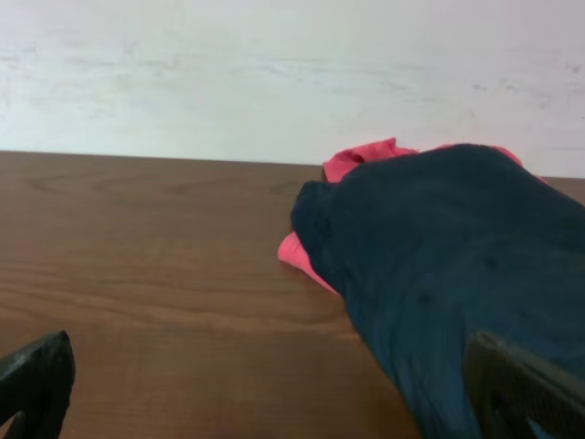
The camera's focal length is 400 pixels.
Prompt: please estimate depth for the surface at (390,88)
I need it in cm.
Response: Approx. 57.0 cm.

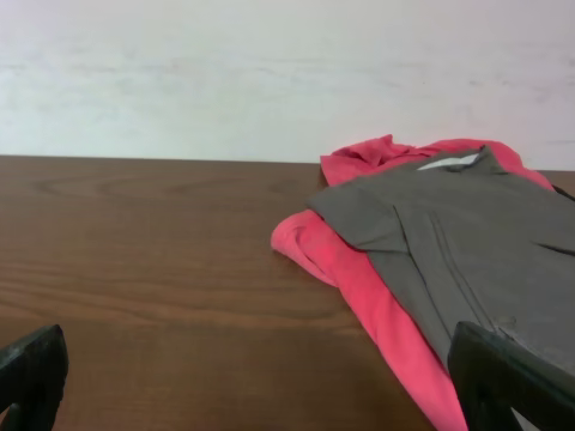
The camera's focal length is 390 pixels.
Prompt: please estimate depth for the surface at (494,263)
I need it in cm.
Response: Approx. 34.5 cm.

